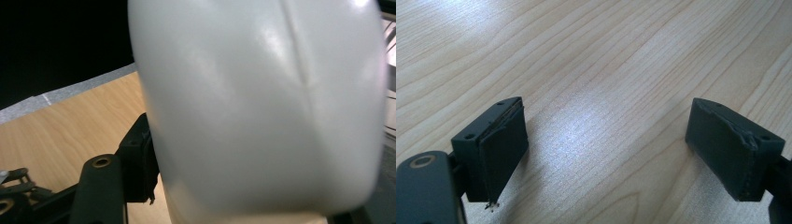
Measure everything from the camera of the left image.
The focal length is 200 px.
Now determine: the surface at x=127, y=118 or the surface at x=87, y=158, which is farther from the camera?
The surface at x=127, y=118.

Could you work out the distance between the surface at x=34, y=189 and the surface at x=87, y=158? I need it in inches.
3.6 in.

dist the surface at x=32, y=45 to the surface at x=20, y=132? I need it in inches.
33.1 in.

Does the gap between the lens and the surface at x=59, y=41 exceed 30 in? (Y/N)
Y.

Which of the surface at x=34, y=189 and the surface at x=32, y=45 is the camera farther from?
The surface at x=32, y=45.

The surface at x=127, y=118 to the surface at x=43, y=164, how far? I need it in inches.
6.6 in.

